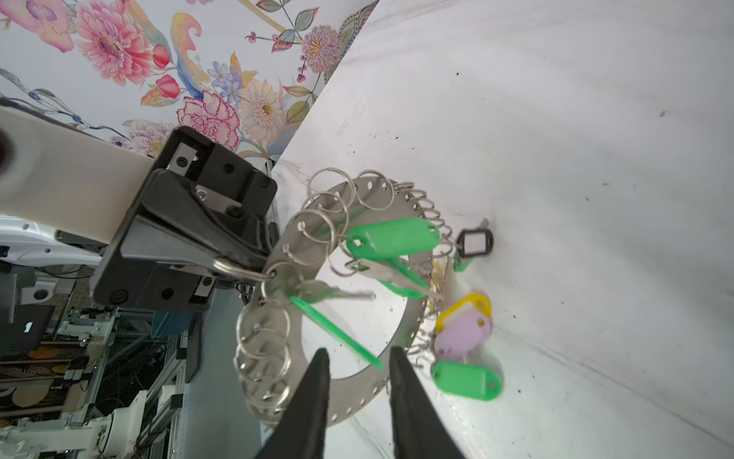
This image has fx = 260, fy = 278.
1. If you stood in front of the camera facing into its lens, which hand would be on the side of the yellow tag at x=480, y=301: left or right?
Left
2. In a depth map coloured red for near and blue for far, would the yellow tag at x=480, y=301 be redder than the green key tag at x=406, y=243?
No
